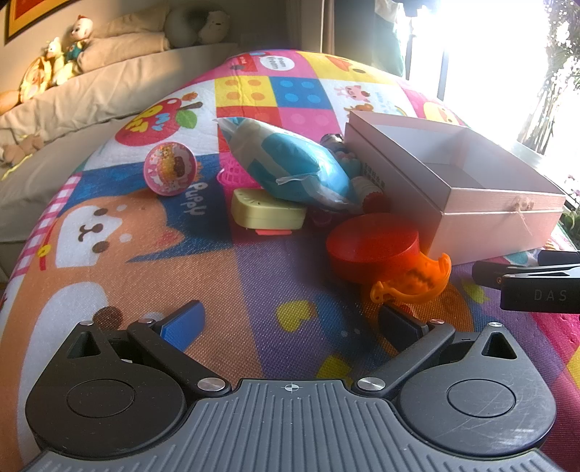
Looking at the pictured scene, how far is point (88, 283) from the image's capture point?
154 mm

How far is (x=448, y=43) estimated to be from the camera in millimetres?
1819

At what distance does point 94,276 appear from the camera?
0.160m

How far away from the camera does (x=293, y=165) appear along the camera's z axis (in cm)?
17.7

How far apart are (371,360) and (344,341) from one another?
0.018 metres

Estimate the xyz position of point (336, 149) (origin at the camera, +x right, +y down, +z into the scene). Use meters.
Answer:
(0.053, -0.105, 0.299)

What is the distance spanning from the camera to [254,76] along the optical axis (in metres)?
0.428

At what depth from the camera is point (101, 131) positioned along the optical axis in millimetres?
783

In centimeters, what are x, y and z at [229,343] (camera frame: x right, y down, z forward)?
(-3.3, 5.6, 13.7)

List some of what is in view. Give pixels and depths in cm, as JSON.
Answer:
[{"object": "red round tin", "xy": [373, 247], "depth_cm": 15.7}, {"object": "yellow-green case", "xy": [266, 214], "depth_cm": 18.8}, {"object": "pink patterned ball", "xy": [170, 169], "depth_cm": 24.5}, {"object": "orange pumpkin-shaped shell", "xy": [417, 283], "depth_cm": 14.8}, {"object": "play mat", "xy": [145, 276], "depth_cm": 16.9}]

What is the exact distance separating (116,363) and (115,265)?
13.8 cm

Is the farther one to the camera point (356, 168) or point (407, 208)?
point (356, 168)

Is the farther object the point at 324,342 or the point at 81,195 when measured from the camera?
the point at 81,195

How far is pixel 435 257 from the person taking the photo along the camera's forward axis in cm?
17.3

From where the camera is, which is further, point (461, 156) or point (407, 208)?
point (461, 156)

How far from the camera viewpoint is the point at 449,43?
1.817 metres

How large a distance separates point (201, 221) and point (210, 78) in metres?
0.341

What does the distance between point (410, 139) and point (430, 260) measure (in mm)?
230
